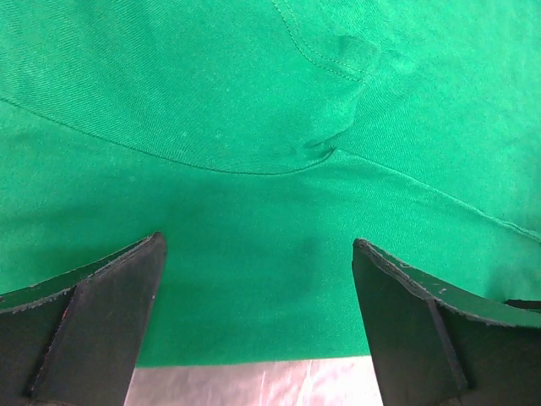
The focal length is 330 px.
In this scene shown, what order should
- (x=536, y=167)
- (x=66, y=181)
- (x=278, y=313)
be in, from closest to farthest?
(x=66, y=181), (x=278, y=313), (x=536, y=167)

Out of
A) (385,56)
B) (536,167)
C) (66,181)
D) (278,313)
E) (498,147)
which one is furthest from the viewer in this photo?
(536,167)

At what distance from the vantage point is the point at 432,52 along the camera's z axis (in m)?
0.240

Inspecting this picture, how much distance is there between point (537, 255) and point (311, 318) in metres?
0.280

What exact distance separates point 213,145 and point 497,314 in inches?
5.20

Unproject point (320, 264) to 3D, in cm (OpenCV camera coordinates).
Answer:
(3.1, 3.6, 19.9)

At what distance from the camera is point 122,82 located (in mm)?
142

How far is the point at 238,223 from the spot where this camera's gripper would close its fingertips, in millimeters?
26

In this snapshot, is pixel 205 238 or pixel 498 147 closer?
pixel 205 238

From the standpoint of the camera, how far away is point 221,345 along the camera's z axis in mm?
171

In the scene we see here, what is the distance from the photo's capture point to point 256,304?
0.180 meters

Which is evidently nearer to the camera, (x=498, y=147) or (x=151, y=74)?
(x=151, y=74)

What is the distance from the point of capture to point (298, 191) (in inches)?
7.40

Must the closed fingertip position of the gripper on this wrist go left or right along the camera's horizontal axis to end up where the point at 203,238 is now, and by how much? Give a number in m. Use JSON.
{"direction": "left", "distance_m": 0.027}

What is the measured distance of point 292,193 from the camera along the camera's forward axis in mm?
186

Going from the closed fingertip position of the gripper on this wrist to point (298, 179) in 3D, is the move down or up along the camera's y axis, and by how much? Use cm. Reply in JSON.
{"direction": "up", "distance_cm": 3.2}

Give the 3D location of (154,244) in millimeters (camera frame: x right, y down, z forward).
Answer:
(-49, 17, 139)

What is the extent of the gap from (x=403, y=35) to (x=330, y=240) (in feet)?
0.494

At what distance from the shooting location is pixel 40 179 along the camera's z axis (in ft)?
0.422

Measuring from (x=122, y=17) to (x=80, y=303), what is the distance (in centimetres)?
11.9

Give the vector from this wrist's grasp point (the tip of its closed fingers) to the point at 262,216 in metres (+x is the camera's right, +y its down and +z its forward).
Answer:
(0.002, -0.012, 0.029)

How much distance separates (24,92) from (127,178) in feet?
0.159

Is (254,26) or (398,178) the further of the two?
(398,178)

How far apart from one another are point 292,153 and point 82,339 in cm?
13.2

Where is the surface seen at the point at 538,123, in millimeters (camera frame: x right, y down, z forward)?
(261, -79, 316)

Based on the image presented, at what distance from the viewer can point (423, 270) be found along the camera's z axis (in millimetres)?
245

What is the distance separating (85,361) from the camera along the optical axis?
0.089m
